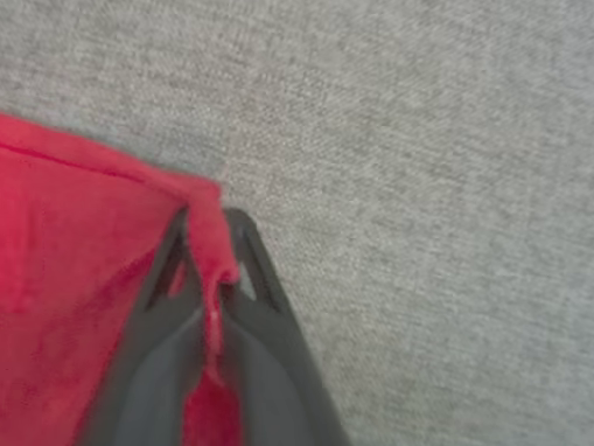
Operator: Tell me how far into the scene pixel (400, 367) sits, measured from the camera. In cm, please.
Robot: 11.5 centimeters
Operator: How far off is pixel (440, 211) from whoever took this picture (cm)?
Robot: 11.5 centimeters
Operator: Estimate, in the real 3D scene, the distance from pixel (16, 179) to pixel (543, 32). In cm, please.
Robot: 10.4 centimeters
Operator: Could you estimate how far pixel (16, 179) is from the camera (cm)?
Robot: 9.3 centimeters
